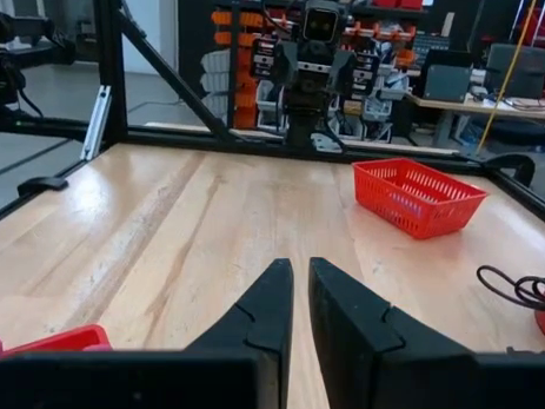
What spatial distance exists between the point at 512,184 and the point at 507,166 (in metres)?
0.088

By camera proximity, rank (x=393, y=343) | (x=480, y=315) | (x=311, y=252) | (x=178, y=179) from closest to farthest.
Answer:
(x=393, y=343) < (x=480, y=315) < (x=311, y=252) < (x=178, y=179)

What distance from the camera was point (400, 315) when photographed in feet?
0.234

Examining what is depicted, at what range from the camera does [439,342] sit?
6.2 cm

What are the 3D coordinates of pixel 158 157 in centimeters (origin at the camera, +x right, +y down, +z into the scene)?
(-20.4, -8.4, 67.7)

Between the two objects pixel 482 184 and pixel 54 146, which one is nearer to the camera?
pixel 54 146

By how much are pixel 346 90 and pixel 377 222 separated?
193mm

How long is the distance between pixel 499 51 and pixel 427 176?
266.9 centimetres

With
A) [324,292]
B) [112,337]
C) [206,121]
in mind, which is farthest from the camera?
[206,121]

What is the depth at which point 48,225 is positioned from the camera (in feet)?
1.414

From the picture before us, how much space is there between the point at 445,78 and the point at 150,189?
2183 millimetres

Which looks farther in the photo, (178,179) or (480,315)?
(178,179)

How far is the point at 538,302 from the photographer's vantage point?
333 millimetres

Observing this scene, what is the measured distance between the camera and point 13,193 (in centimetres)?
49.7

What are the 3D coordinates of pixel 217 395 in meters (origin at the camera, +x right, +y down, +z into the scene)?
(-0.005, 0.018, 0.036)

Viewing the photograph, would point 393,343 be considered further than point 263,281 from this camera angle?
No

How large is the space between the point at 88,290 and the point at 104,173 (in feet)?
0.974

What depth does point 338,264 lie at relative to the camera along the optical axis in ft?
1.355

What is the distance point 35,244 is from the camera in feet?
1.290

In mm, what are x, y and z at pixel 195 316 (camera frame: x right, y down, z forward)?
(-64, 94, 318)

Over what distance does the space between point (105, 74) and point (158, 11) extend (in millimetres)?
2891

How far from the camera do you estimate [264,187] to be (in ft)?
1.943

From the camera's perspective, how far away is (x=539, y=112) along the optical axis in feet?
7.478
